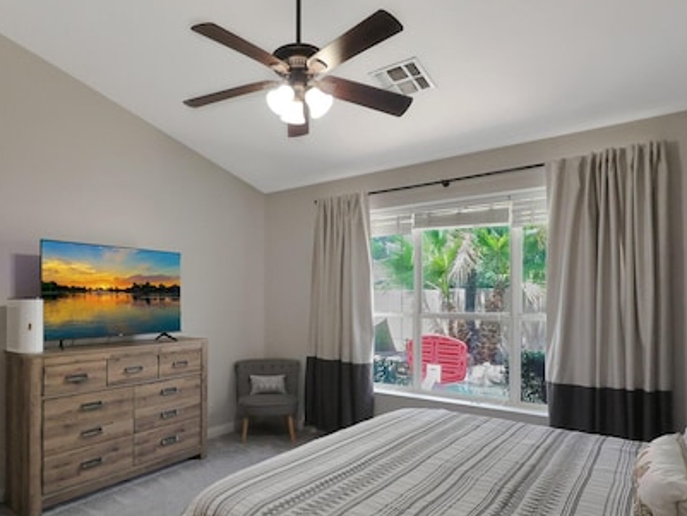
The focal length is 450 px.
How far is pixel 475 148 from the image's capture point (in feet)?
12.1

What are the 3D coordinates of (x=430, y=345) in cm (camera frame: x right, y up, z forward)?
(73, -77, 398)

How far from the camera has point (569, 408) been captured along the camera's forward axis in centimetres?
317

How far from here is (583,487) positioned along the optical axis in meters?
1.68

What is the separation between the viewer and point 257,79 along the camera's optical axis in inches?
119

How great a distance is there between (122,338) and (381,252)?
2374 millimetres

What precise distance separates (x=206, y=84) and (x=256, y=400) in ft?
8.47

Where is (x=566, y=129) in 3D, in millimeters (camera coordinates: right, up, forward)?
(1488, 855, 3378)

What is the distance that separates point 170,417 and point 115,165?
2.00m

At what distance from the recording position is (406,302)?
13.5 ft

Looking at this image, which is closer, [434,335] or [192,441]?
[192,441]

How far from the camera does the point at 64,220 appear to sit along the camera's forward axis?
3059 mm

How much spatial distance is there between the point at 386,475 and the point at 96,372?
2074mm

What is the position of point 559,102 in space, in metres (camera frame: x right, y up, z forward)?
(1.31, 0.95, 3.08)

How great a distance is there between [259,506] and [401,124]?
110 inches

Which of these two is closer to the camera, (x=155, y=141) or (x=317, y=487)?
(x=317, y=487)

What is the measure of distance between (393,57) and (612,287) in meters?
1.99

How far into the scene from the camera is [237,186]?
4.52 meters

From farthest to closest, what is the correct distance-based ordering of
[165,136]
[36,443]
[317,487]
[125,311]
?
1. [165,136]
2. [125,311]
3. [36,443]
4. [317,487]

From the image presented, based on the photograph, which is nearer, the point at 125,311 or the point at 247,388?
the point at 125,311

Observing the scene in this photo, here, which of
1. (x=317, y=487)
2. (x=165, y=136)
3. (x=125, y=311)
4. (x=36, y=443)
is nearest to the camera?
(x=317, y=487)

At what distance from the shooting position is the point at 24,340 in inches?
99.6

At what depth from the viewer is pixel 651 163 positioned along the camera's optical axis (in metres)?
3.10
